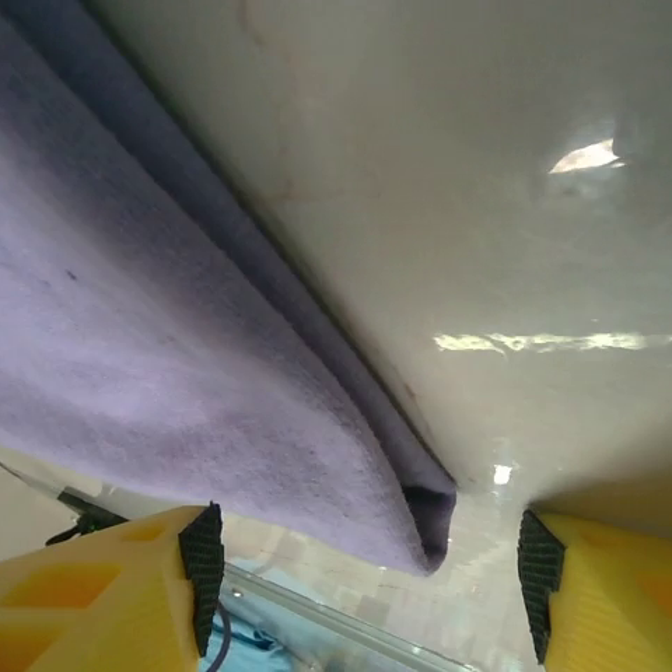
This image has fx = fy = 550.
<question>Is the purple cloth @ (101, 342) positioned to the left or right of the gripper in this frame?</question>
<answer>Left.</answer>
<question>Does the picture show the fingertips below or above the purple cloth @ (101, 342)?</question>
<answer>Below.</answer>
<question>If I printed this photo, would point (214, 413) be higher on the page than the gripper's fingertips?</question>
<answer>Yes.</answer>
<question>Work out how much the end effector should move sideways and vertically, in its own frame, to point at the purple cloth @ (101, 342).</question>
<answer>Left: 50 mm and up: 26 mm.</answer>
